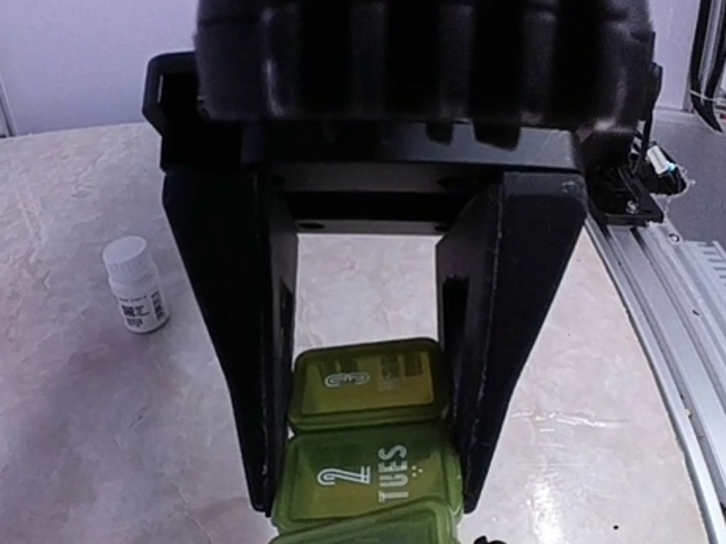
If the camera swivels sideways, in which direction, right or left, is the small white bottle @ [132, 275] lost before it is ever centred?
right
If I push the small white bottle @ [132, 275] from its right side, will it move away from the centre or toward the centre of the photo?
away from the centre
